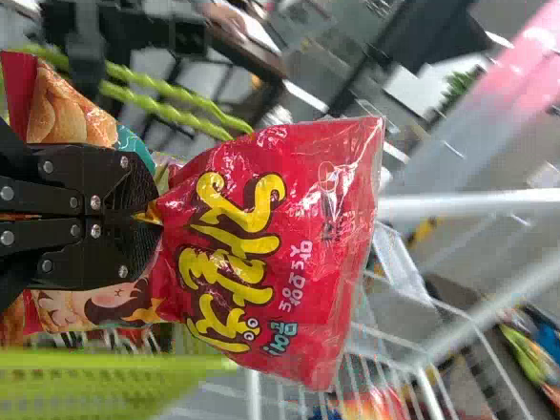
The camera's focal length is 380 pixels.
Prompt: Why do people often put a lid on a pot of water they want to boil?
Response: The lid traps heat, so the water boils faster.

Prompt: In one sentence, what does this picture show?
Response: A black gripper holds a shiny red packet with large yellow Korean lettering, with green basket parts, white wire bars and a blurry indoor space around it.

Prompt: The spot at 113,264 and the red snack bag at pixel 292,245: how much farther off is the second one? Measure in centimetres.
Response: Roughly 2.9 cm.

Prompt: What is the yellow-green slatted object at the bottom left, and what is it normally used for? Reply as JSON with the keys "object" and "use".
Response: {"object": "basket", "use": "holding and carrying items"}

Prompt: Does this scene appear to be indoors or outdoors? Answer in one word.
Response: Indoors

Prompt: I'd like to know the distance between the red snack bag at pixel 292,245 and the spot at 59,154. Measure in centimetres.
Response: Roughly 10.1 cm.

Prompt: Which object lies further away from the lens, the spot at 346,101 or the spot at 59,154?
Response: The spot at 346,101.

